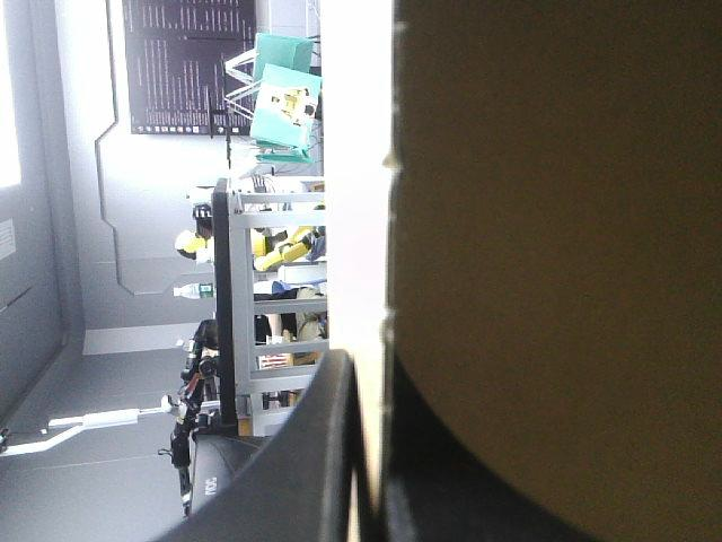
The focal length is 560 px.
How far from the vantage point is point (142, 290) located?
4.97 metres

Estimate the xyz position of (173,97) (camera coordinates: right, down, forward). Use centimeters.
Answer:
(-154.1, -122.5, 471.9)

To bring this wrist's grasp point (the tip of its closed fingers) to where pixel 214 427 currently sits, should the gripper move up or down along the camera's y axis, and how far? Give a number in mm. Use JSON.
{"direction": "down", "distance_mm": 535}

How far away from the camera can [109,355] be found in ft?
15.62

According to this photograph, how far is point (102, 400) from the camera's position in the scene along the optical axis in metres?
4.06

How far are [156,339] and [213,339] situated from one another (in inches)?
114.44

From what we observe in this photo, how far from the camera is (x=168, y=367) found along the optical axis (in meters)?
4.51

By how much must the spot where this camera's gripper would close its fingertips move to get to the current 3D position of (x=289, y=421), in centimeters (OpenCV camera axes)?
(-1.2, -0.4, -3.3)

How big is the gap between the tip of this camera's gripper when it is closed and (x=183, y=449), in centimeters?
186.0

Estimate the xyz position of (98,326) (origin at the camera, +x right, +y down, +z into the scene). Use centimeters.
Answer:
(-227.5, 73.9, 496.6)

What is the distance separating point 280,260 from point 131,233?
238.1cm

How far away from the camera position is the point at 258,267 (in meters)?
3.12

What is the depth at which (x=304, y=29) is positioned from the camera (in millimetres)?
4483

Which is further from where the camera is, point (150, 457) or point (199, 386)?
point (150, 457)

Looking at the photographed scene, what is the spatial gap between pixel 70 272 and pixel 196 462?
385.9 cm

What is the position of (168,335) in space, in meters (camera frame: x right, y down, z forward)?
(-1.656, 0.819, 4.943)

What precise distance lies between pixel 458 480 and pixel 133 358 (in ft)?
16.67

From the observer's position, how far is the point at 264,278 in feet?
11.31

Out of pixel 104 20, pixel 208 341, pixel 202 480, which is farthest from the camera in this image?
pixel 104 20

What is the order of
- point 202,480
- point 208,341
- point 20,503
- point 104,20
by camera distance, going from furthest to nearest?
point 104,20 → point 20,503 → point 208,341 → point 202,480

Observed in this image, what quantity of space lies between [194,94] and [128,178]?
918 mm

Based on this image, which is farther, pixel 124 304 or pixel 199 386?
pixel 124 304

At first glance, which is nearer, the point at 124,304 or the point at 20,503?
the point at 20,503

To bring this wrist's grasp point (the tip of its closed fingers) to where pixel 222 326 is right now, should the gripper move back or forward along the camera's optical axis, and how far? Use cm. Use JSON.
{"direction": "forward", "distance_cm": 153.3}

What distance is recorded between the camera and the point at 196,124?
4.79 metres

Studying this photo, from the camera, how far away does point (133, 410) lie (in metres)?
2.01
